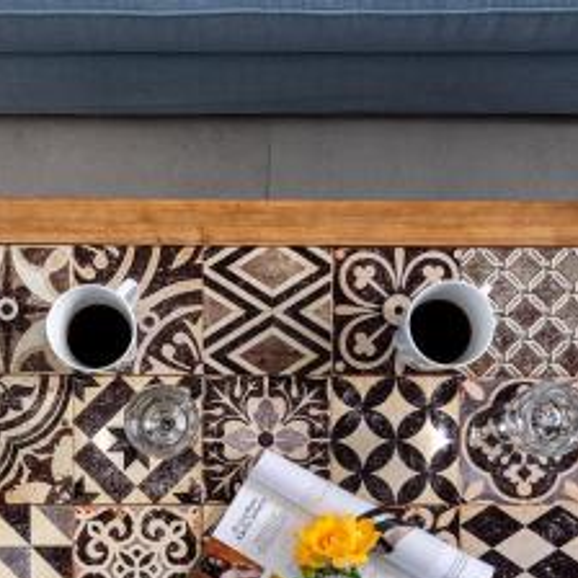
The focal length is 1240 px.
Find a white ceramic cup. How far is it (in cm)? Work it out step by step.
Pixel: (465, 305)
Edges: (398, 354), (488, 300)
Span in the image = sqrt((488 - 398)^2 + (354 - 300)^2) = 105 px
True span: about 11.3 cm
Depth = focal length * true span / span in the image = 1240 * 11.3 / 105 = 133.4 cm
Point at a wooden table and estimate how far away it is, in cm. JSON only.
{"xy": [279, 347], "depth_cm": 145.7}
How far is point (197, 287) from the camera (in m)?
1.45
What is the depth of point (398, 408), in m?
1.45
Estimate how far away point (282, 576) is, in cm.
140.9
